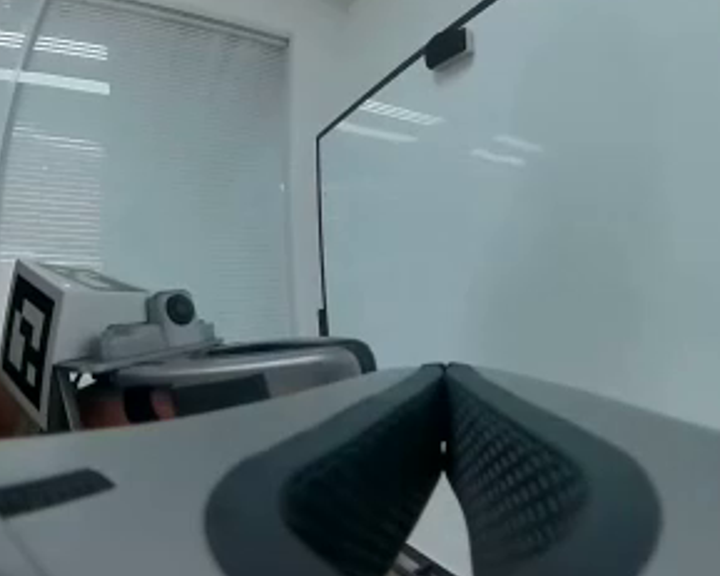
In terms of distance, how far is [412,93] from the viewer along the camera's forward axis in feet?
2.483

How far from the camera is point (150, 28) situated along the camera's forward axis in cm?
125.6

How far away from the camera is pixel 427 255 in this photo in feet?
2.503

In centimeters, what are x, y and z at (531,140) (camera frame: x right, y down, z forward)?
(26.5, -22.1, 50.9)

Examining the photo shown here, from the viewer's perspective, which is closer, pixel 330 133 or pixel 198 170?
pixel 330 133

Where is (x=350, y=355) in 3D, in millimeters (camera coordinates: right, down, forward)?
(-4, 28, 161)

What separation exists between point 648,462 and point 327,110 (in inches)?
70.55

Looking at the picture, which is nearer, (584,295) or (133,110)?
(584,295)

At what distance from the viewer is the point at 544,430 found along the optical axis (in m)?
0.070

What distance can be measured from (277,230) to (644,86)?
1.421m

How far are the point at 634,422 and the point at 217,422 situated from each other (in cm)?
8.4

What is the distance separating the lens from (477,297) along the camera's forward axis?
0.657 meters

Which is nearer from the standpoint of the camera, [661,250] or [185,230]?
[661,250]

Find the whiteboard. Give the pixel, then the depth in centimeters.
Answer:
[589,195], 44.1 centimeters

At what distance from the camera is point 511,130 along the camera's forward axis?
53.9 centimetres

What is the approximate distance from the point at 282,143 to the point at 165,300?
4.895 ft

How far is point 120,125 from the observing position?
1.272 metres

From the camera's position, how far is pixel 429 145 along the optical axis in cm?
72.4
